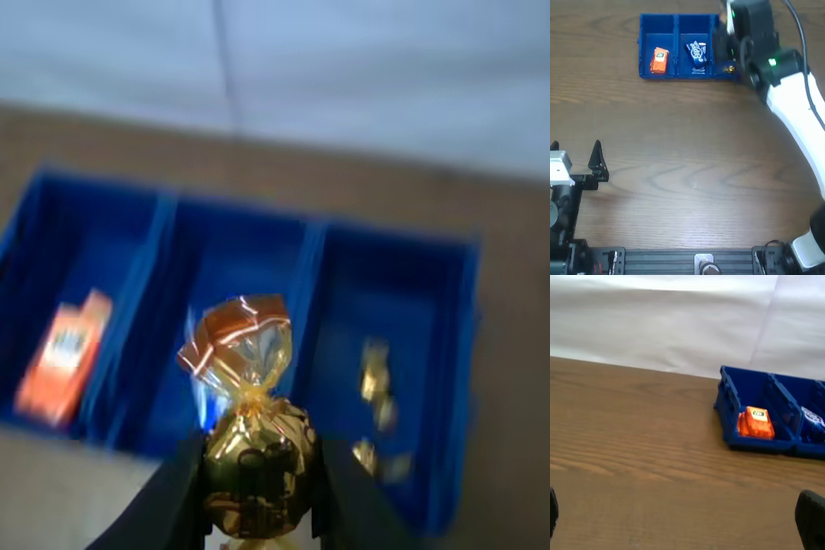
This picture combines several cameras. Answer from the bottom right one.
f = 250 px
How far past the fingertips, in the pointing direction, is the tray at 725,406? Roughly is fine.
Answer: Around 0.32 m forward.
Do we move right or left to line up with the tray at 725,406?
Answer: It's right for the tray at 725,406.
